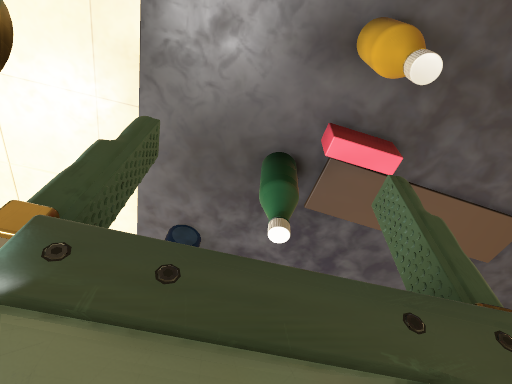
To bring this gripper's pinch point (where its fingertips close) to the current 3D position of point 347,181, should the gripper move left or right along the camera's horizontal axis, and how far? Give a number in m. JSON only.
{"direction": "right", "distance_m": 0.135}

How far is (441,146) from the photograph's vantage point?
44.9 centimetres

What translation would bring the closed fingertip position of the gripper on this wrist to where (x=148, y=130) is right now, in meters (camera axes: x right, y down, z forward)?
(-0.054, -0.013, -0.021)

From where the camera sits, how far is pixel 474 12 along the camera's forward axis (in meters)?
0.355

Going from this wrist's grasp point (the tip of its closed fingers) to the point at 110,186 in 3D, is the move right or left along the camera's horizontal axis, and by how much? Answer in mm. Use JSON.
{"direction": "left", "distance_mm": 56}

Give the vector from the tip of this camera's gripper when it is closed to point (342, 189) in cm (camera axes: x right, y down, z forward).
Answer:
(12.9, 0.9, 33.9)

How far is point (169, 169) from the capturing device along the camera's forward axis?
499 millimetres

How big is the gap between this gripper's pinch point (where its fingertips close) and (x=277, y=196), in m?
0.232

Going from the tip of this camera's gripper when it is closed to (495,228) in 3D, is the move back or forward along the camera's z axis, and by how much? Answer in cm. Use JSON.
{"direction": "forward", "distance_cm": 36.4}

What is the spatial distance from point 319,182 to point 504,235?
1.098 ft

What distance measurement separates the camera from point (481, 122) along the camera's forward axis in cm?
42.6

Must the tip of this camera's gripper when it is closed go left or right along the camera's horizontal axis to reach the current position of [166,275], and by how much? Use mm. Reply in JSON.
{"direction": "left", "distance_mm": 25}

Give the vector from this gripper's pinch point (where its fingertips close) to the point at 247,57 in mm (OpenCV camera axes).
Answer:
(-19, -160, 245)

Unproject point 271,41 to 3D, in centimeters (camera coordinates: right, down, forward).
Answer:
(1.9, -18.8, 38.5)

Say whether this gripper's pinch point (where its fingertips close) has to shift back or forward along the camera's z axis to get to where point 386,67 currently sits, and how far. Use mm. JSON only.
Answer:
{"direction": "forward", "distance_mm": 149}

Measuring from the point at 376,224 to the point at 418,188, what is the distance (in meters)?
0.089

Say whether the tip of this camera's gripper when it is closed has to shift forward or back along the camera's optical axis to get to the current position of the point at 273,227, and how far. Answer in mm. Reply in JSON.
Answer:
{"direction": "forward", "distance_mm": 194}

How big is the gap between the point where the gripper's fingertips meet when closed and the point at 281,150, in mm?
321

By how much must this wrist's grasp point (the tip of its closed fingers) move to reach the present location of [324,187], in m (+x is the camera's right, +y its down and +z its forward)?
(0.101, 0.006, 0.339)

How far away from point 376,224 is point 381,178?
0.092 metres
